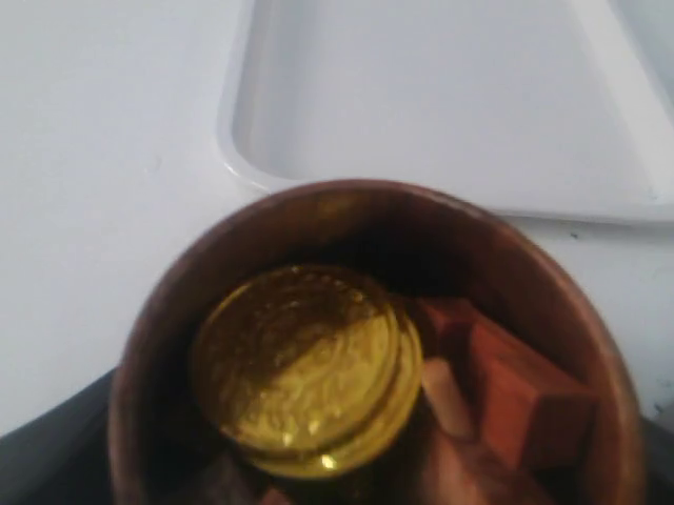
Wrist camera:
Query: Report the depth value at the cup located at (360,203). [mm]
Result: 88
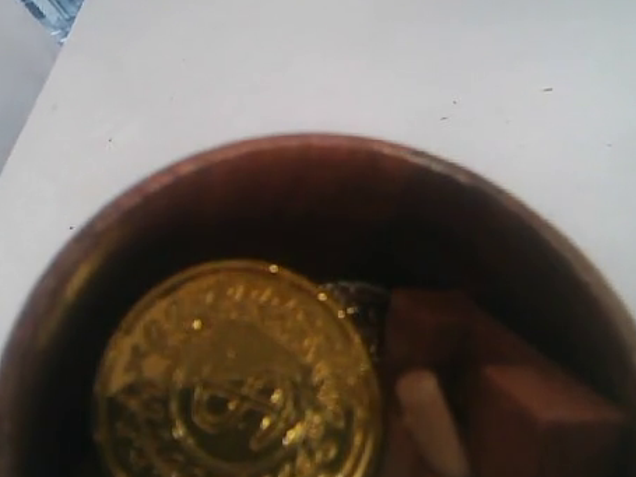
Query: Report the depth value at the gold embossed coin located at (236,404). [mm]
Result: 81
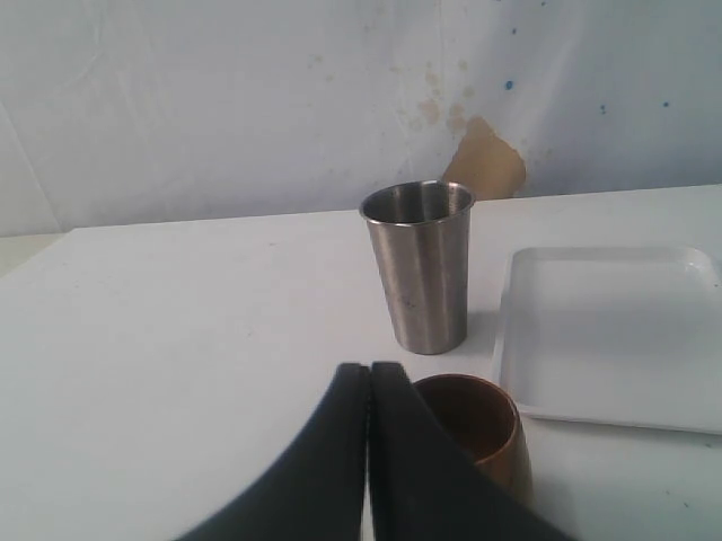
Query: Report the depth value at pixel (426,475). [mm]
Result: 74
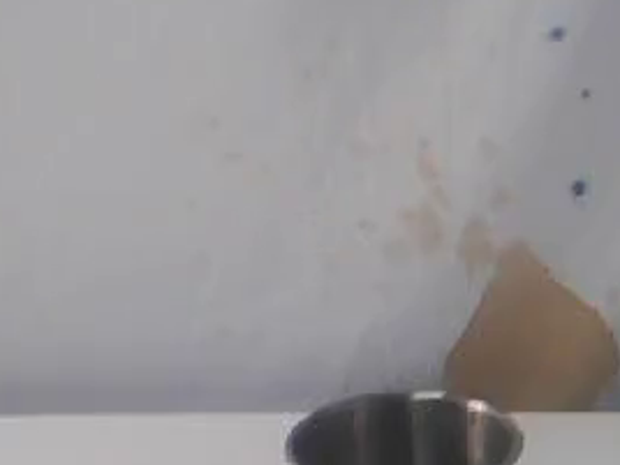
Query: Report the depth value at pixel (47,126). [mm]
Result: 771
